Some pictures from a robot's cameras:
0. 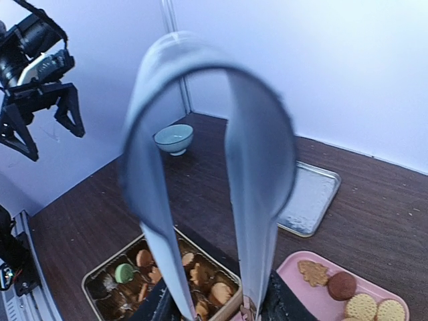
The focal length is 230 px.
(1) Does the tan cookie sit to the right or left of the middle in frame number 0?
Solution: Right.
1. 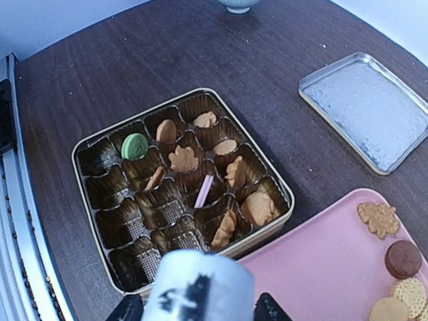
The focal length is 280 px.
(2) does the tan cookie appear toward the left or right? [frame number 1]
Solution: Right.
